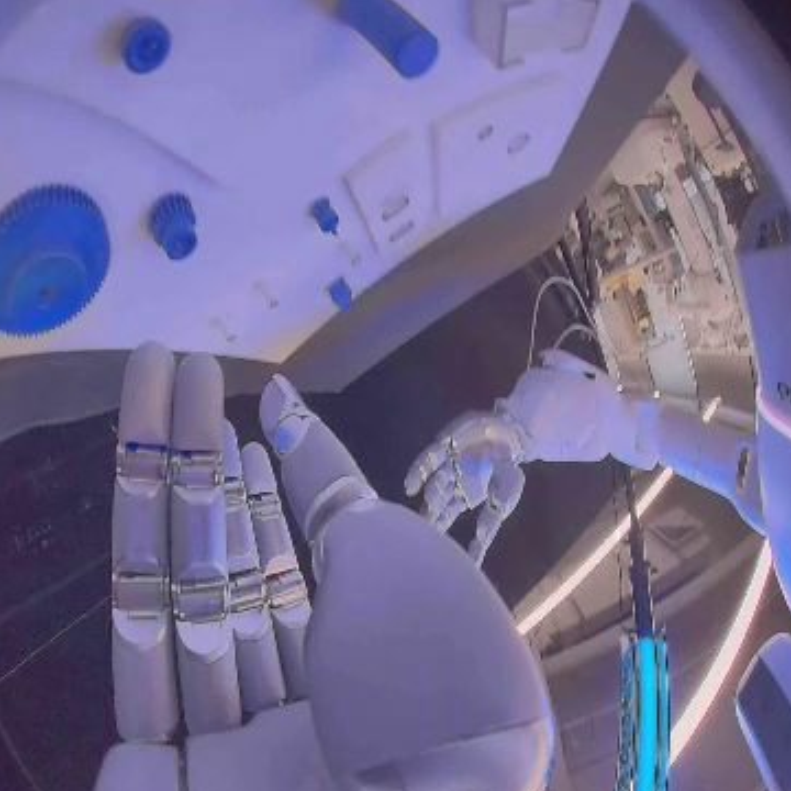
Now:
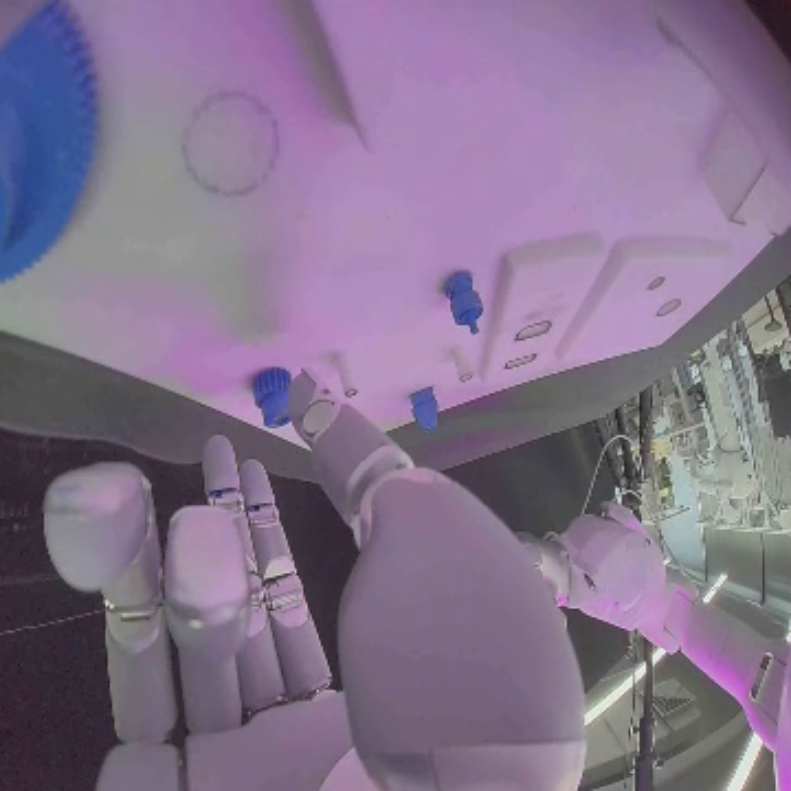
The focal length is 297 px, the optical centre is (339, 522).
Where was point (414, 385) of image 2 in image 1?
[326, 280]
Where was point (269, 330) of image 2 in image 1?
[209, 287]
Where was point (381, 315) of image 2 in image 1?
[276, 247]
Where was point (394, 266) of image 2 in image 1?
[271, 218]
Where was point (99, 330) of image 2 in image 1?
[110, 329]
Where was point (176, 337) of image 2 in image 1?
[155, 314]
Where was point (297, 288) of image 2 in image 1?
[218, 257]
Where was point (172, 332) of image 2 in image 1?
[152, 312]
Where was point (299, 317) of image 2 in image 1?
[225, 271]
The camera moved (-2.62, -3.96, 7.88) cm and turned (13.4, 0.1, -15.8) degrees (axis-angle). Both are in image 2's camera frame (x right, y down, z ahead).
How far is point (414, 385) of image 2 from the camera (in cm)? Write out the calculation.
Same point in image 1: (326, 280)
Lens distortion: too large to triangulate
Depth ≈ 20.8 cm
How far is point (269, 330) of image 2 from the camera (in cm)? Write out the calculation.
Same point in image 1: (209, 287)
Lens distortion: too large to triangulate
Depth ≈ 11.8 cm
